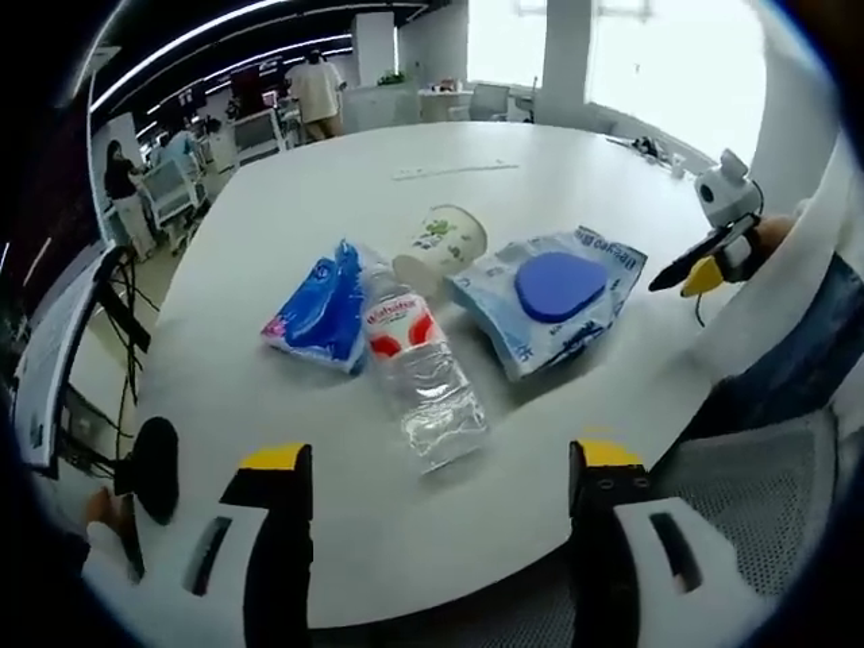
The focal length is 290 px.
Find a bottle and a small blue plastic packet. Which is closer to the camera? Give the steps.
Bottle: at (442, 419), depth ≈ 16.6 cm
Small blue plastic packet: at (316, 327), depth ≈ 22.5 cm
Compare the depths: 16.6 < 22.5
Closer to the camera: bottle
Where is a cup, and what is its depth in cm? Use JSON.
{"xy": [451, 239], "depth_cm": 26.0}
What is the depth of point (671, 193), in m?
0.637
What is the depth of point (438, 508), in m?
0.160
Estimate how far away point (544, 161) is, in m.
0.629
